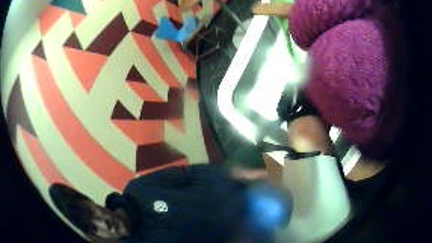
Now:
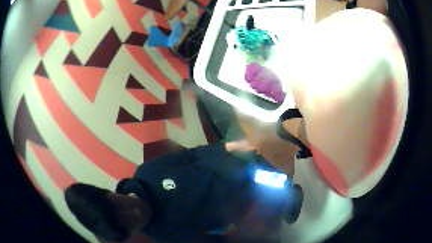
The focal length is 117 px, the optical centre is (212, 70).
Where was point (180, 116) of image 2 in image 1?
[180, 118]
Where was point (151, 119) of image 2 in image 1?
[149, 118]
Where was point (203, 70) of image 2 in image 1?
[228, 93]
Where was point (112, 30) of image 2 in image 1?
[120, 16]
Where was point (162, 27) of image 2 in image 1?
[173, 20]
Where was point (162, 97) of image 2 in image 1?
[164, 95]
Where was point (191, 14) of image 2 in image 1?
[206, 9]
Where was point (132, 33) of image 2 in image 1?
[140, 22]
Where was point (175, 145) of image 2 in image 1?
[171, 149]
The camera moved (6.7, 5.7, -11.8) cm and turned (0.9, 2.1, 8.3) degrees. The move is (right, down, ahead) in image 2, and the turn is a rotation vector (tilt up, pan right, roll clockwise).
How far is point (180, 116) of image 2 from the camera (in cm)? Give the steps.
Match in image 1: (180, 118)
Lens distortion: small
Without the rotation = (180, 118) rotated by (-0.9, -2.1, -8.3) degrees = (183, 125)
Parallax in y = 125 - 116 = 9 px, too small to triangulate
Depth by eye ≈ 142.4 cm
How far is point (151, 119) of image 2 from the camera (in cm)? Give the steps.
Match in image 1: (149, 118)
Lens distortion: too large to triangulate
Depth by eye ≈ 112.7 cm
